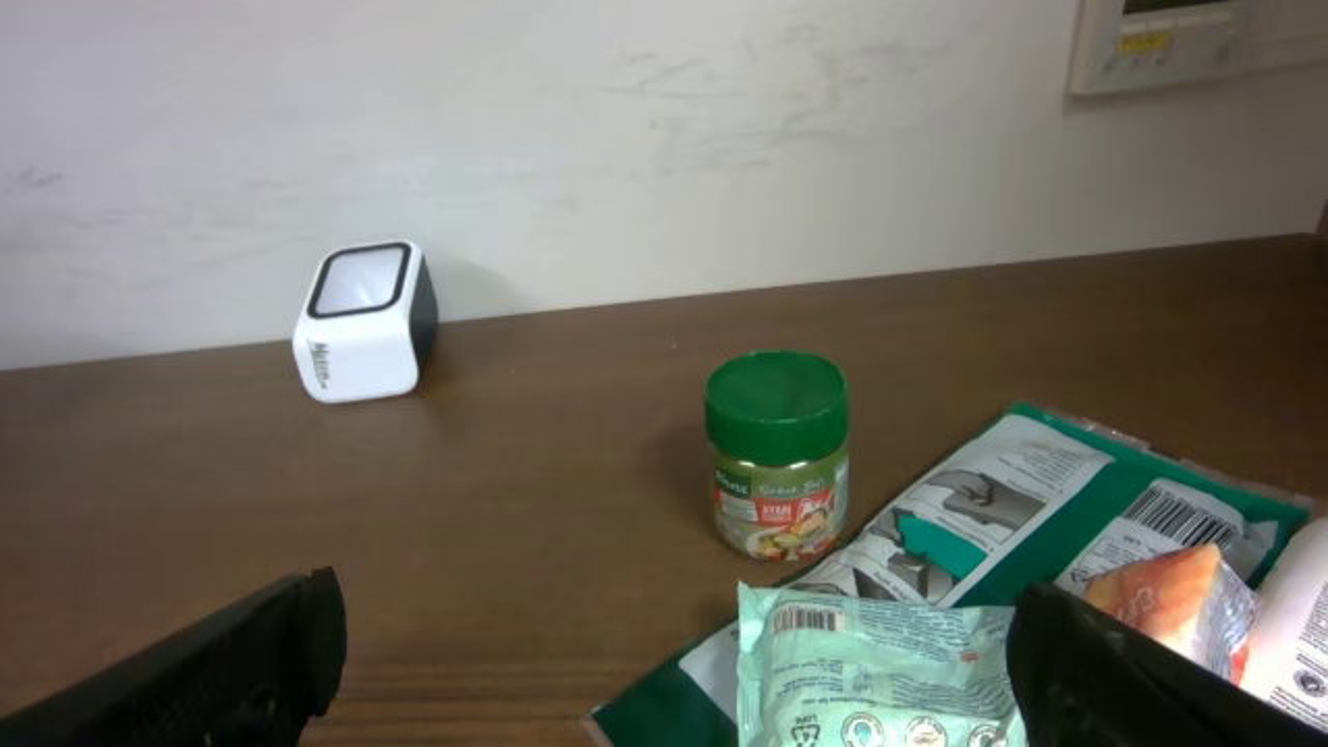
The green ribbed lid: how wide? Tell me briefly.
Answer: About 6.1 cm across.
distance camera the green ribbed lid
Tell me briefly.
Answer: Its depth is about 30.0 cm.
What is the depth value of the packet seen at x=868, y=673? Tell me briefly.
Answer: I'd say 22.4 cm.
